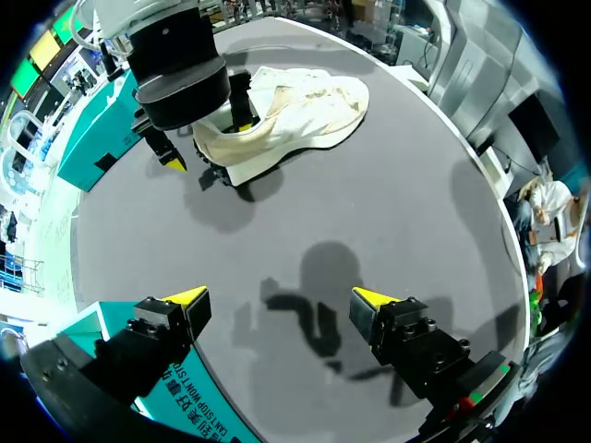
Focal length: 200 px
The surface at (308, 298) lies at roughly 23 cm from the camera.
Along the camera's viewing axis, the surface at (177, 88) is 10 cm out.
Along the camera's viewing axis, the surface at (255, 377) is 20 cm out.
